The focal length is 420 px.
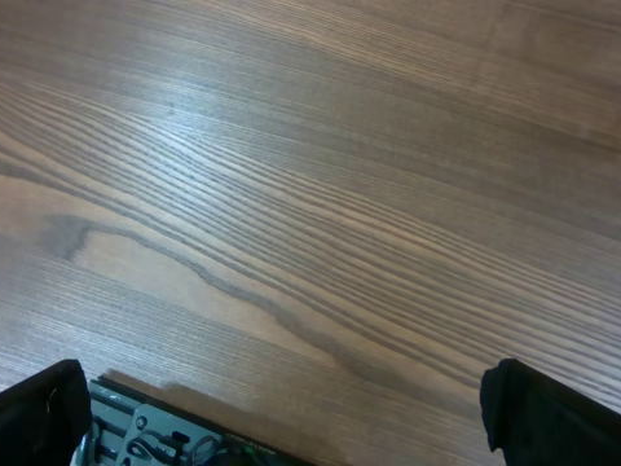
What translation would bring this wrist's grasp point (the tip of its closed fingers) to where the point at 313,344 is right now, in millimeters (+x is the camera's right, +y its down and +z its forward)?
(7, 64, 275)

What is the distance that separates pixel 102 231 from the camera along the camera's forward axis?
383 millimetres

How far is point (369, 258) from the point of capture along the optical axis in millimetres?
377

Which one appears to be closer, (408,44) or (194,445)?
(194,445)

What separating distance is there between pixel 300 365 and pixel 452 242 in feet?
0.565

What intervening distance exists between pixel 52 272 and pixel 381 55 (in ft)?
1.210

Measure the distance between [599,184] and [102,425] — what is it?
1.581ft

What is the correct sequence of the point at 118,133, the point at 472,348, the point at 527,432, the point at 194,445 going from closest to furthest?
the point at 527,432, the point at 194,445, the point at 472,348, the point at 118,133

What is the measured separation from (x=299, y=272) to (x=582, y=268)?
0.248 meters

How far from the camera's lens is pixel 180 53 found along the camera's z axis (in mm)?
401

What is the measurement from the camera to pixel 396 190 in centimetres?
38.3

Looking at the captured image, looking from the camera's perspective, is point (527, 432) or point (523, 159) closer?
point (527, 432)

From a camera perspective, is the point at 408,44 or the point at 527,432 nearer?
the point at 527,432

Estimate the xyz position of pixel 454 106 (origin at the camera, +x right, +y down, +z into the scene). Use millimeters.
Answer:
(132, -116, 391)

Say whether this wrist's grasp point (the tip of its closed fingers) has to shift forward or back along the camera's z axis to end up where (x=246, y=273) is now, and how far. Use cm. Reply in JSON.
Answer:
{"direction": "forward", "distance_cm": 28.2}

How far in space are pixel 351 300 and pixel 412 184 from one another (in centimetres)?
11.8

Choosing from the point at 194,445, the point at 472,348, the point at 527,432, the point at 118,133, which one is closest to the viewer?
the point at 527,432

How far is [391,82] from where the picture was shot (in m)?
0.394

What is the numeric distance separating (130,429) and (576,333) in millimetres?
389

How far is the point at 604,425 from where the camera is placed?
6.7cm

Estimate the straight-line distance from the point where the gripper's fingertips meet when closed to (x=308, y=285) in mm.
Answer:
280

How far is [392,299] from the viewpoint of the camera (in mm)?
373

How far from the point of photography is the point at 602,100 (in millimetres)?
389

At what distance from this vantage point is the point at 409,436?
0.361 metres

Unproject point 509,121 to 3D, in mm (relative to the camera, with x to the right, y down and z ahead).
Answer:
(180, -102, 389)

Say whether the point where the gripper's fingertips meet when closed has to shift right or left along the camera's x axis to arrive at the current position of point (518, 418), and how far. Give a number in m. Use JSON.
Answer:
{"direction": "right", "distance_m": 0.048}

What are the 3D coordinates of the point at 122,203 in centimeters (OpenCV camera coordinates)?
(-17.7, -2.7, 38.6)
